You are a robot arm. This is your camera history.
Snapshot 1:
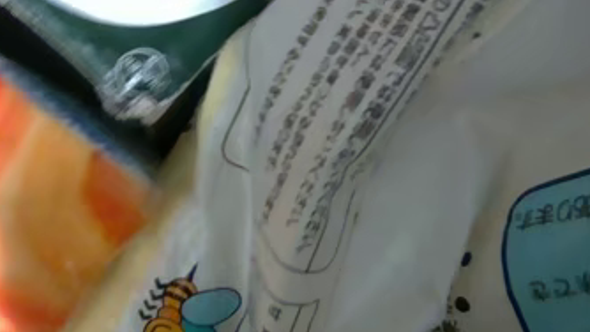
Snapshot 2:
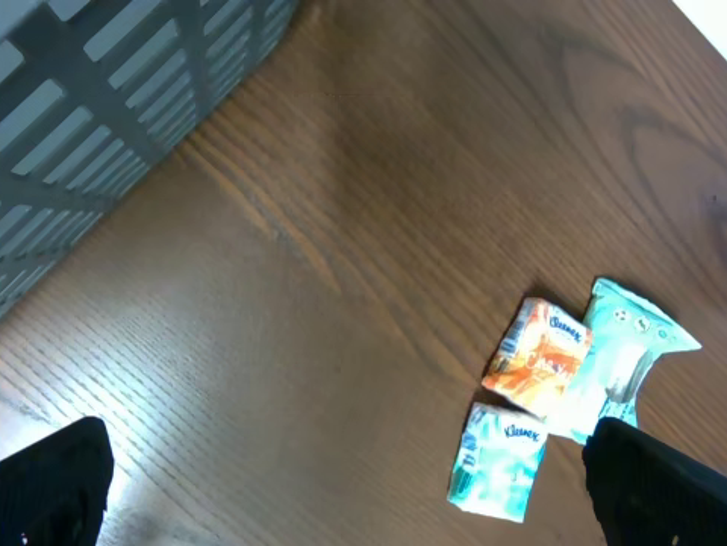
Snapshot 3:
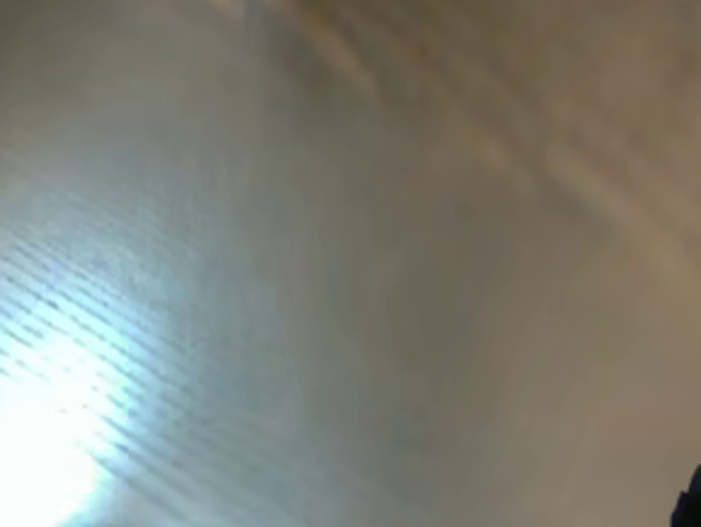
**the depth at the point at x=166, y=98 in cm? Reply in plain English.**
Its depth is about 28.4 cm.

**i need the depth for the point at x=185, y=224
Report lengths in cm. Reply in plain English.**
About 29.2 cm from the camera.

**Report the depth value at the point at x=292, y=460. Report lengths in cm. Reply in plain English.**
That's 31.4 cm.

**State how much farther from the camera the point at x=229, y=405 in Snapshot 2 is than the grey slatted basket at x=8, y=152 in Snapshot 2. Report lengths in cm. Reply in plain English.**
Roughly 20.9 cm.

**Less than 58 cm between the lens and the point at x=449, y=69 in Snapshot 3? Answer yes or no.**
Yes

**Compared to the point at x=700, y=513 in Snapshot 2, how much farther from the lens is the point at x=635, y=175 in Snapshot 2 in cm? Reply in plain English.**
33.3 cm farther.

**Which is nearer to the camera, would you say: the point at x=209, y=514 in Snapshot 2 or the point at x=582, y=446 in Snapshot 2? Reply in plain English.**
The closer one is the point at x=209, y=514 in Snapshot 2.

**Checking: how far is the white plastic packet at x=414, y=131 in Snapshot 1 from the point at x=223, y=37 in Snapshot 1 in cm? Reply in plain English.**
Just about 3.8 cm.

